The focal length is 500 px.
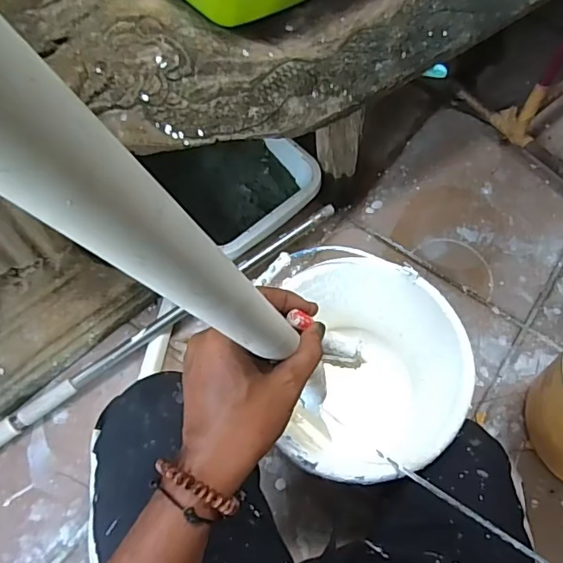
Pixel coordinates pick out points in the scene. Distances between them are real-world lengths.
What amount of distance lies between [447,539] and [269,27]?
685 mm

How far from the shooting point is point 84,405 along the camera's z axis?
84.0 centimetres

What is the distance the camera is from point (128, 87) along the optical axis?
0.594 meters

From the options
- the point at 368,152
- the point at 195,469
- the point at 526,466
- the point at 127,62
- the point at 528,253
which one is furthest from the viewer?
the point at 368,152

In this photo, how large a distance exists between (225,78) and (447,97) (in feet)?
2.101

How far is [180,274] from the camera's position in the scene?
20.3cm

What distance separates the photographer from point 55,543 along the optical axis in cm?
76.6

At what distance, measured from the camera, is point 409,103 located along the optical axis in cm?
108.7

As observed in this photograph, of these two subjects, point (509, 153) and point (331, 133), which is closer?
point (331, 133)

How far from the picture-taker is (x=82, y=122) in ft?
0.437

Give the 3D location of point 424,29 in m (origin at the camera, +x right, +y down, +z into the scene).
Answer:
(0.225, -0.392, 0.759)

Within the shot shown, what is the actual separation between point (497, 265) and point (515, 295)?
65 millimetres

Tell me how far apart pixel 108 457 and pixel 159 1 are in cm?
53.3

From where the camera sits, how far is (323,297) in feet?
2.491

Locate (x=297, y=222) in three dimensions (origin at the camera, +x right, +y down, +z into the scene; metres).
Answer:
(0.033, -0.108, 0.922)

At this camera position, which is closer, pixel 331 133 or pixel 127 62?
pixel 127 62

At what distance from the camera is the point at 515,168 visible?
100.8cm

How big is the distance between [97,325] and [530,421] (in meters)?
0.716

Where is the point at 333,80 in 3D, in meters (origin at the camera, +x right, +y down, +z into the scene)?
(0.077, -0.287, 0.711)

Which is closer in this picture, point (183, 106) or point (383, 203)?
point (183, 106)

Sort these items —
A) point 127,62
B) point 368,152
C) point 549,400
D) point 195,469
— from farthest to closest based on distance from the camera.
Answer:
point 368,152
point 549,400
point 127,62
point 195,469

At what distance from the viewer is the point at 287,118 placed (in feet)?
2.273

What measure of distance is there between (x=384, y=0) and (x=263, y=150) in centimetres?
36.0
